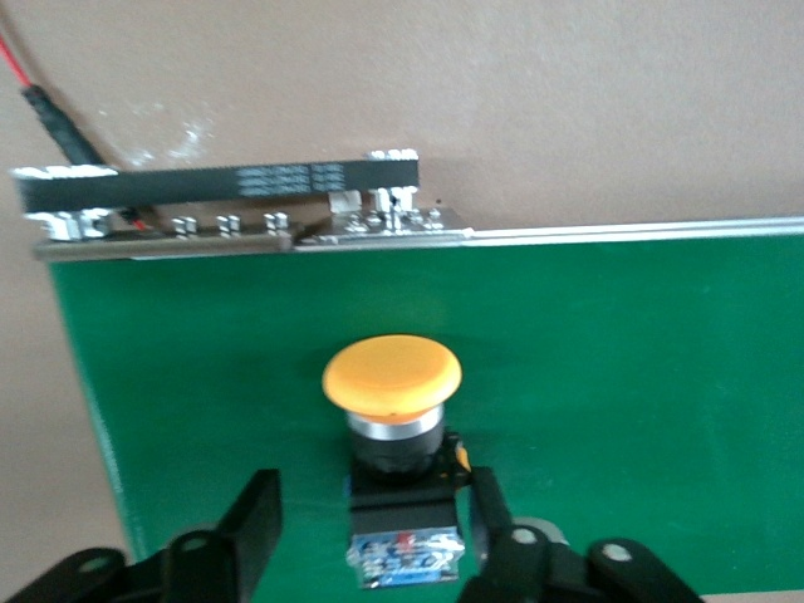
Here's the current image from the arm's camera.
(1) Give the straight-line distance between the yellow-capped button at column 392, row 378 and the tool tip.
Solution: It's 4.6 cm.
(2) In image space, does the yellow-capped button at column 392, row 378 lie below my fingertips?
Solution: No.
